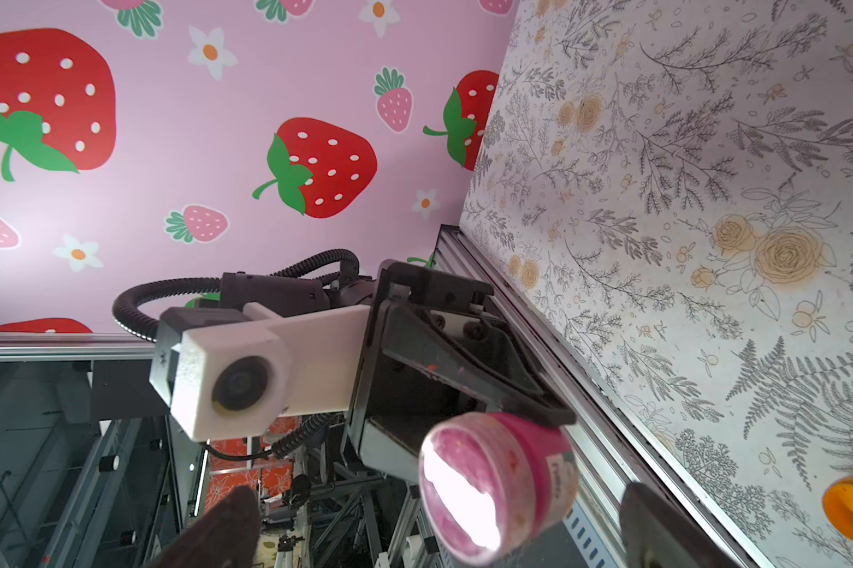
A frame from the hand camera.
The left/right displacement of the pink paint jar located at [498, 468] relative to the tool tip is 15 mm right.
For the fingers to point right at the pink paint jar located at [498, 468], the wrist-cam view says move up.
